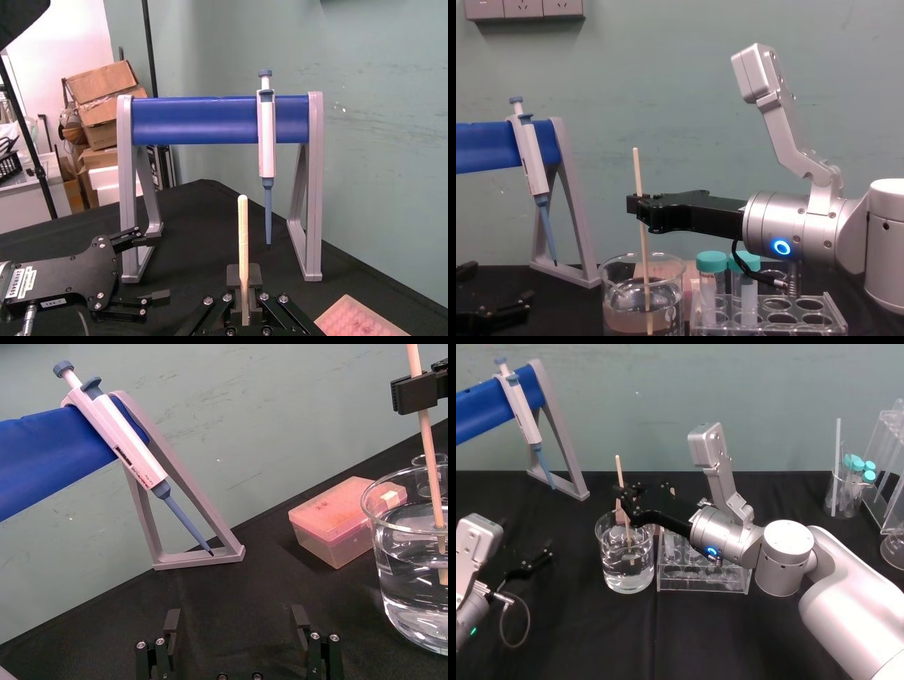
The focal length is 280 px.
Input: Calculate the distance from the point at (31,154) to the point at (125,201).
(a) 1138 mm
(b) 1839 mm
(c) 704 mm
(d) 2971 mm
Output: c
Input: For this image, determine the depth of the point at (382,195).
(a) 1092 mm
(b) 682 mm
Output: b
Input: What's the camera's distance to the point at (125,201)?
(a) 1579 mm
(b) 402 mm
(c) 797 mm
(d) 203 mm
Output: b
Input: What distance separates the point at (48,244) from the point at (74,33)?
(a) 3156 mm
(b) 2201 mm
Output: b
